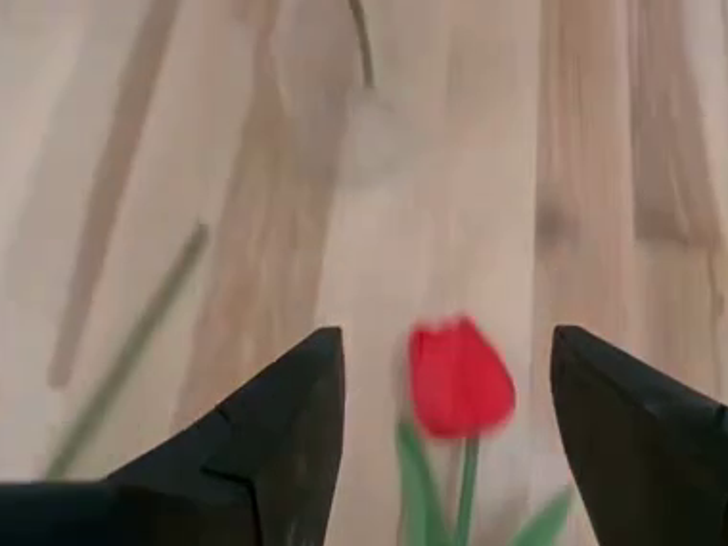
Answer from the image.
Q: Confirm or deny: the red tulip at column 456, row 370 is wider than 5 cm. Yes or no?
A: no
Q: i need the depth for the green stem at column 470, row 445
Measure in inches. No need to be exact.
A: 9 in
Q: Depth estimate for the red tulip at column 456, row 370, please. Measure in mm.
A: 223 mm
